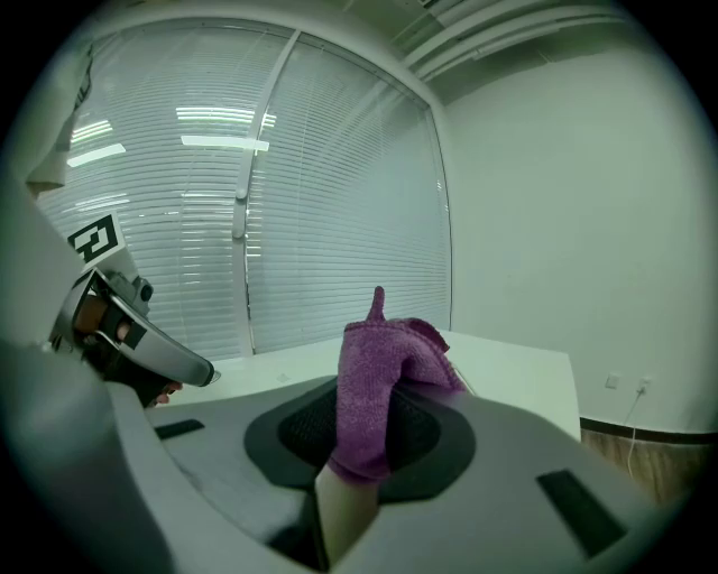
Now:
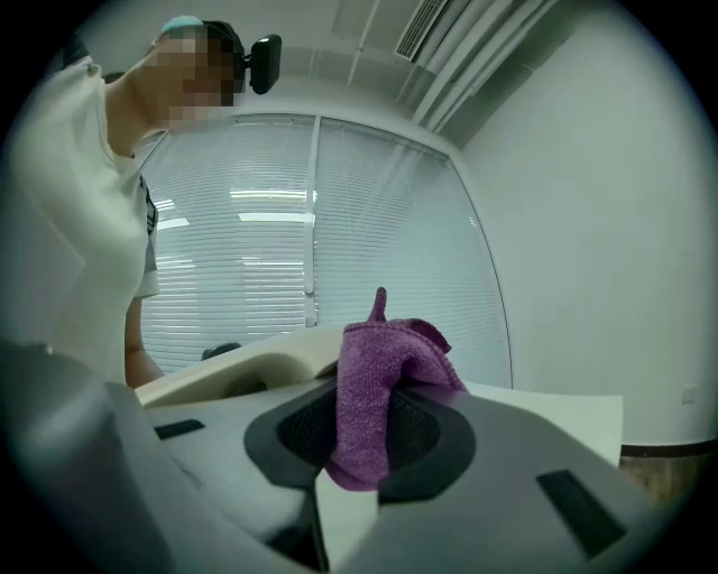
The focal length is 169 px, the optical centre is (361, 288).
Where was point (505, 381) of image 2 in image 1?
hidden
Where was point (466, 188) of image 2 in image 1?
[439, 141]
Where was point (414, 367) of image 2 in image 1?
on the gripper
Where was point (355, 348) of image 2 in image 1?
on the gripper
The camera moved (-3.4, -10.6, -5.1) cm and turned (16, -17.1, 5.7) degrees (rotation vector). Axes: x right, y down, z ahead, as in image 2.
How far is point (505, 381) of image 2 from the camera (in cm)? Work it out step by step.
Match in image 1: hidden, so can't triangulate
Depth by eye ≈ 79.4 cm
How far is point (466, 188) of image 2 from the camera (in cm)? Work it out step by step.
Match in image 1: (439, 141)
Lens distortion: too large to triangulate
Depth by eye ≈ 107.2 cm
